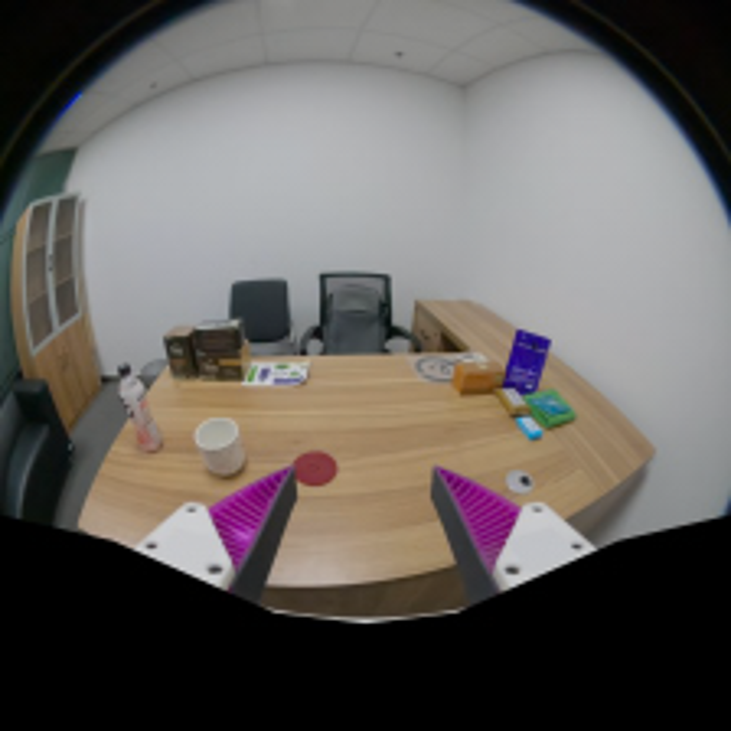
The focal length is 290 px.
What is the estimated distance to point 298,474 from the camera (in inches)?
19.98

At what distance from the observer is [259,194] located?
1552 mm

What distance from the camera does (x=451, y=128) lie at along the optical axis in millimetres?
1509

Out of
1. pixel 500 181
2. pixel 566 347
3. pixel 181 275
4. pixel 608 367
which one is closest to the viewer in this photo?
pixel 608 367

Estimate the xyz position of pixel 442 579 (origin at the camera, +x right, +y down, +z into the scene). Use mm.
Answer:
(133, 373, 376)

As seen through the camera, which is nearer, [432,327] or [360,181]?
[432,327]

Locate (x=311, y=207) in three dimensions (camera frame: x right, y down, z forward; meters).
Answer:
(-0.361, -1.046, 1.671)

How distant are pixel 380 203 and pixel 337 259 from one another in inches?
19.50

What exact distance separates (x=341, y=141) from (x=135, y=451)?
2.011 metres

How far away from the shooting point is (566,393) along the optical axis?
0.827 m

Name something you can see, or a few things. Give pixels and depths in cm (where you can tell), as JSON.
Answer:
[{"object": "long wooden table", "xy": [376, 442], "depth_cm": 61.0}, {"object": "small red round coaster", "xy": [318, 468], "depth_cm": 52.6}, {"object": "pinkish cap", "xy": [141, 412], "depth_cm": 44.7}, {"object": "wooden cabinet", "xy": [50, 288]}, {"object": "white cup", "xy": [220, 445]}, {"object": "brown box", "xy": [213, 350], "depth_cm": 73.4}]

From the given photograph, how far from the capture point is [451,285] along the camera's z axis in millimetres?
2106

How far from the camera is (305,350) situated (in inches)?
56.14

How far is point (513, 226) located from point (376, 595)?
68.78 inches

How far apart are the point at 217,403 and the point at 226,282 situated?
1419mm

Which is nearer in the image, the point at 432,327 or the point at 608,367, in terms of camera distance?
the point at 608,367

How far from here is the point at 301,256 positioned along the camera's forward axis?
1817mm

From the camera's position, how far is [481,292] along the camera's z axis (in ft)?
5.872
